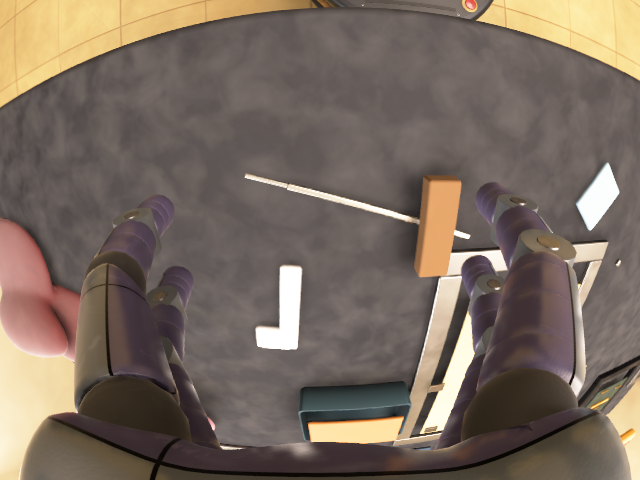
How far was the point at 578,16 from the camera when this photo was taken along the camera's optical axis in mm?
686

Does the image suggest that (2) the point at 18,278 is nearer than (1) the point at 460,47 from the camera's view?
No

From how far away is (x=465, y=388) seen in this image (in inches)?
3.45

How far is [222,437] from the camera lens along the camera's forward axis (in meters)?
0.570

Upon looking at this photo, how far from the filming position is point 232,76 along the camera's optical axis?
25.2cm

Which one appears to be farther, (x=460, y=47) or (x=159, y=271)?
(x=159, y=271)

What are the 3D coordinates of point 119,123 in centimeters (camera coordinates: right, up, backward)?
(-22.2, 12.9, -26.6)

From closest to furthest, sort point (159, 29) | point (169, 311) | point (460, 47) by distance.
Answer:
point (169, 311)
point (460, 47)
point (159, 29)

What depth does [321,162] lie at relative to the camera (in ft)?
0.965

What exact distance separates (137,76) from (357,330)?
413 millimetres

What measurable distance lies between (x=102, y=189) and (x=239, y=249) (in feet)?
0.634

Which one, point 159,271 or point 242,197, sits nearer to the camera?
point 242,197

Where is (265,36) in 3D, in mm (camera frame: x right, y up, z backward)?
(-51, 191, -235)

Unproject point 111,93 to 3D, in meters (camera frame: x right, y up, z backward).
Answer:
(-0.230, 0.161, -0.250)

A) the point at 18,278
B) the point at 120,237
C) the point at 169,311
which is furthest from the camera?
the point at 18,278

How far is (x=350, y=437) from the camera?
0.430 m

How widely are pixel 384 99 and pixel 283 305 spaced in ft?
0.861

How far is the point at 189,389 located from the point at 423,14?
336mm

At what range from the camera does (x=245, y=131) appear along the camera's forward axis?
0.278 meters

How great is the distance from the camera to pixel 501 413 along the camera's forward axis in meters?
0.036

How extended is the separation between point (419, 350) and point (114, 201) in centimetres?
47.1

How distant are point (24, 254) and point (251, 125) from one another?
441mm

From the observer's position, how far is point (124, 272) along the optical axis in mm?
80
